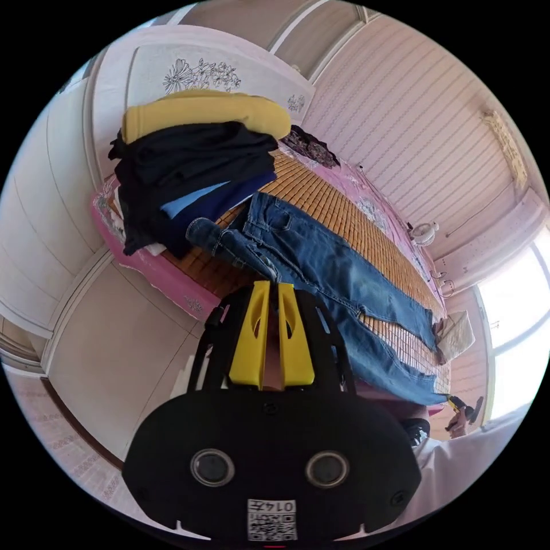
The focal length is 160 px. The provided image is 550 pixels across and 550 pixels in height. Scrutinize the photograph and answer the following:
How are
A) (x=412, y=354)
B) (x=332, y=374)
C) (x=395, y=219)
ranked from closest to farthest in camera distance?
(x=332, y=374), (x=412, y=354), (x=395, y=219)

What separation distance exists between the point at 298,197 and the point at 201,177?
39.7cm

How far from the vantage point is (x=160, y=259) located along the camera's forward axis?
26.3 centimetres

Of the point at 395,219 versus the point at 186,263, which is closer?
the point at 186,263

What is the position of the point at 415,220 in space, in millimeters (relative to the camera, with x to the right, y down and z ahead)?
(1633, -700, 1404)

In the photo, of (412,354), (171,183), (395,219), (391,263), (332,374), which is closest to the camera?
(332,374)

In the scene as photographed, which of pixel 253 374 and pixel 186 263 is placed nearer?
pixel 253 374

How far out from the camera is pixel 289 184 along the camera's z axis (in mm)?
540

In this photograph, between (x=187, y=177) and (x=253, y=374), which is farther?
(x=187, y=177)

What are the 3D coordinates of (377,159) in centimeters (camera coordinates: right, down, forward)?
(103.9, -124.6, 118.7)

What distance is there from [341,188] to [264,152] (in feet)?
2.336

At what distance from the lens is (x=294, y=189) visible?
537mm

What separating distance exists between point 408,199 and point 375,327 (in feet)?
5.889

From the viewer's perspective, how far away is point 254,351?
7.0 centimetres

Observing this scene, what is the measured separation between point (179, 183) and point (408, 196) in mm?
2084

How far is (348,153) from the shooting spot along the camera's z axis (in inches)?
50.58

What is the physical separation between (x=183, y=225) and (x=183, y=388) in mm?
261

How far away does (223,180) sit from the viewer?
23.3 centimetres

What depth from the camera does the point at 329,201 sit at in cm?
62.2

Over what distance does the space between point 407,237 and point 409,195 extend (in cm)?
73.9

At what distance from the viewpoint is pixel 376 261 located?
58.5 centimetres

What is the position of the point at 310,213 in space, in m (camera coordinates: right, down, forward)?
(0.112, -0.224, 0.509)

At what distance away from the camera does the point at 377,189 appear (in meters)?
1.278
